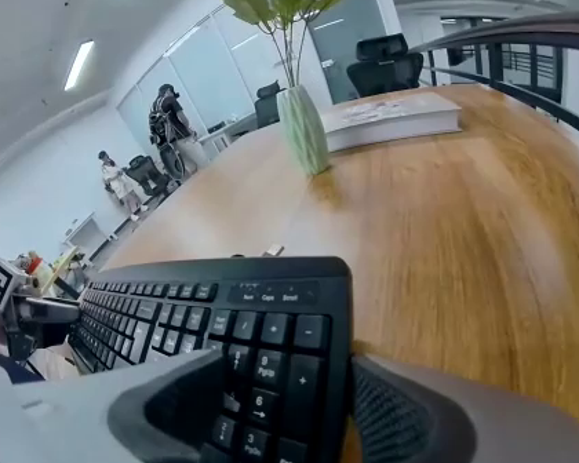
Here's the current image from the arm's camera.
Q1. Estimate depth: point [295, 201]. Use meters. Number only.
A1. 0.273

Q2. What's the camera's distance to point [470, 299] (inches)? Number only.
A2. 4.1

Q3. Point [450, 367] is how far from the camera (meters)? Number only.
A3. 0.083

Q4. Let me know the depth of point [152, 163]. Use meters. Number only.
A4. 3.102

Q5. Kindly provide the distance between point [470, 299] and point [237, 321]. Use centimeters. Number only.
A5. 14.7

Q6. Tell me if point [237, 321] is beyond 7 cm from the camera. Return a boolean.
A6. true

